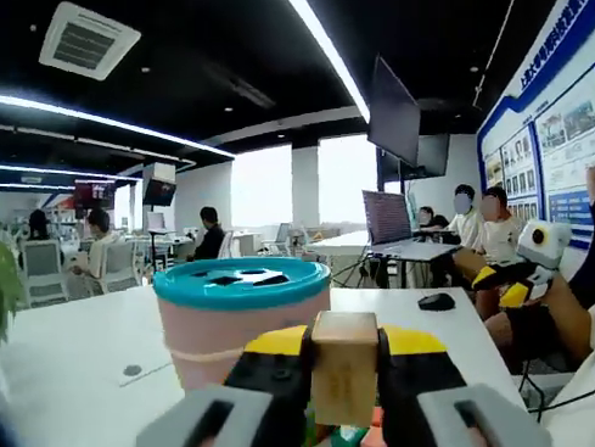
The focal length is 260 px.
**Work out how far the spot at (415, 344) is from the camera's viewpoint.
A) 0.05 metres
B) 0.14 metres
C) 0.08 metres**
C

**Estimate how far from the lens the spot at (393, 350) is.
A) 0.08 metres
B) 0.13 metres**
A

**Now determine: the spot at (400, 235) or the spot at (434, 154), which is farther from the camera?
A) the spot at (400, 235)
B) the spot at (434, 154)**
B

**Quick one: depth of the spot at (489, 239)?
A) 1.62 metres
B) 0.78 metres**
A

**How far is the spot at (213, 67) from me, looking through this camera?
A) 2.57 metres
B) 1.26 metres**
A

